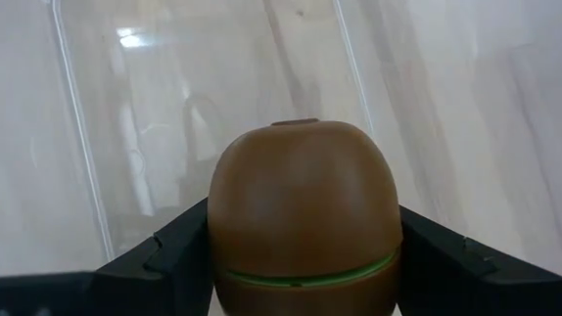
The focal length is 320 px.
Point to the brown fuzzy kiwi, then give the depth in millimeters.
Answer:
(301, 215), 67 millimeters

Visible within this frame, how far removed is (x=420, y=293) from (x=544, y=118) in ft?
0.46

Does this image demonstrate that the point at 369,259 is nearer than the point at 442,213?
Yes

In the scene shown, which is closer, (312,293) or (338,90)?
(312,293)

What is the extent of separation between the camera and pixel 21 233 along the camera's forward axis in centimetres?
11.2

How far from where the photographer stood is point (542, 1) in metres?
0.17

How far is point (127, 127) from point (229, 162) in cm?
6.6

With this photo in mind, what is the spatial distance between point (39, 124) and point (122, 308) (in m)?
0.11

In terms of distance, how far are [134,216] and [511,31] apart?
0.20 metres

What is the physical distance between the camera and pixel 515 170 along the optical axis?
155 mm

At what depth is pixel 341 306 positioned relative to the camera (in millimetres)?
67

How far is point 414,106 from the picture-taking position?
14.7cm

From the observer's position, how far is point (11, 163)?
4.46 inches

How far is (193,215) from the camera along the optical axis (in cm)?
8.9

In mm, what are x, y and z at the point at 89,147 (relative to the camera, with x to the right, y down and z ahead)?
(-73, -4, 119)

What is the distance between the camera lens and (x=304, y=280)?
0.220 ft

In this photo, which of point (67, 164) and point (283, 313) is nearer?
point (283, 313)

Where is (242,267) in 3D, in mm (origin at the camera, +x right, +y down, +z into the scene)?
(-9, 24, 70)
